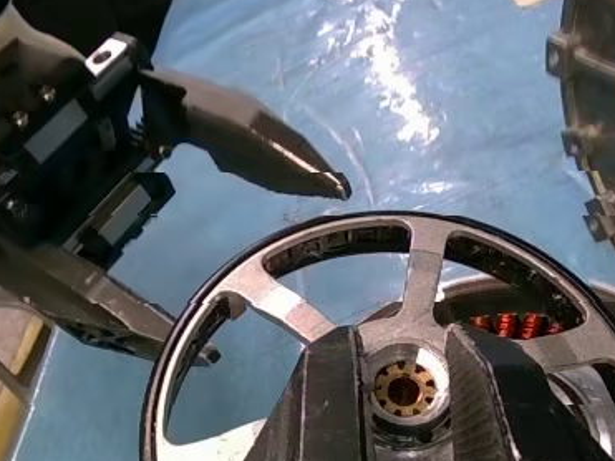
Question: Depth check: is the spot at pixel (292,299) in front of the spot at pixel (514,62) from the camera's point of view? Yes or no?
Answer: yes

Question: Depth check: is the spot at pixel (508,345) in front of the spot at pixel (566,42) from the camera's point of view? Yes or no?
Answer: yes

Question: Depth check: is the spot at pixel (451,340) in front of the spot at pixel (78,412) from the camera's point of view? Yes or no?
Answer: yes

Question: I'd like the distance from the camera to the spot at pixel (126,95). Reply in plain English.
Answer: From where the picture was taken, the spot at pixel (126,95) is about 19.5 centimetres away.

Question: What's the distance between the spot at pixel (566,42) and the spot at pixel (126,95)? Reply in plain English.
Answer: The real-world distance between the spot at pixel (566,42) and the spot at pixel (126,95) is approximately 12.4 centimetres.

